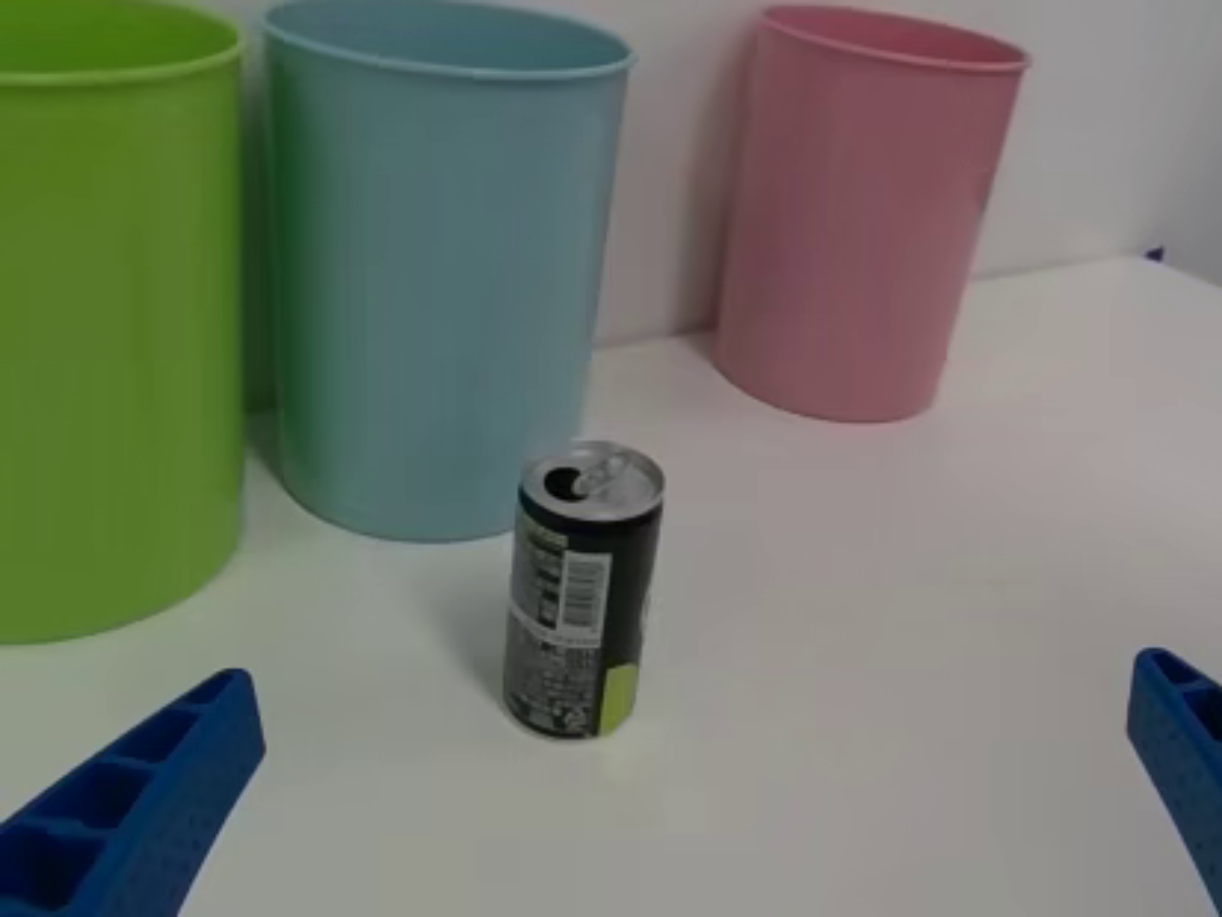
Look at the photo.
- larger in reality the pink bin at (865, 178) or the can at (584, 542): the pink bin
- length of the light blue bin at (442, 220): 26.5 centimeters
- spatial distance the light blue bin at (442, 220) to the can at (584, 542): 15.4 centimeters
